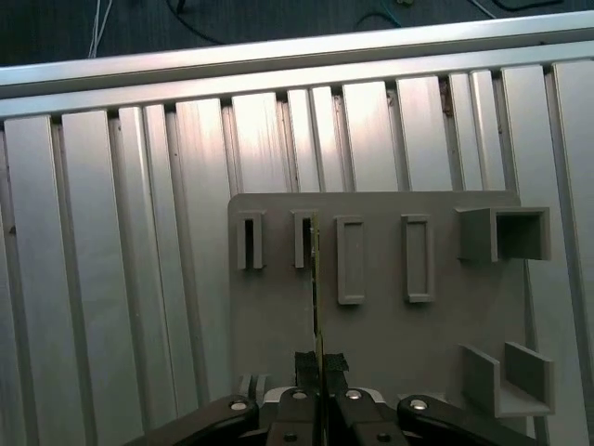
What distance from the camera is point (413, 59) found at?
26.6 cm

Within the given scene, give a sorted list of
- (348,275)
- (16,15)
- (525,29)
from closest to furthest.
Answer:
(348,275), (525,29), (16,15)

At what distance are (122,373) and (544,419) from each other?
0.994 feet

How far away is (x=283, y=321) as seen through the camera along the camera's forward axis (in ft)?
0.824

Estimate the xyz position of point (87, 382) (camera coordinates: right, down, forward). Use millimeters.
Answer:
(-144, 107, 253)

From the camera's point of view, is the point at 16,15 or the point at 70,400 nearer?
the point at 70,400

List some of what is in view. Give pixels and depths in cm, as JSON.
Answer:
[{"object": "fixture tray", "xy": [390, 317], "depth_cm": 25.4}]

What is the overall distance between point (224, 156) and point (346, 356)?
163 millimetres

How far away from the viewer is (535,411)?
0.218 meters

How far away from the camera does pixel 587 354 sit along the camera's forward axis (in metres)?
0.266

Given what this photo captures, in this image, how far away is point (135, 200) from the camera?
0.257m

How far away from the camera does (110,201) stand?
0.256 metres

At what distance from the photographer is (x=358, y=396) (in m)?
0.112

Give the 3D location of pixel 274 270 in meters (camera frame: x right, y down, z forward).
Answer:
(-0.014, 0.029, 0.251)

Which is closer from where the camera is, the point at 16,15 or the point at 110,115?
the point at 110,115

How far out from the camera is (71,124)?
256 mm

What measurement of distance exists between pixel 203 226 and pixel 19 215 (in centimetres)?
12.8

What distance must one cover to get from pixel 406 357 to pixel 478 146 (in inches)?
6.33
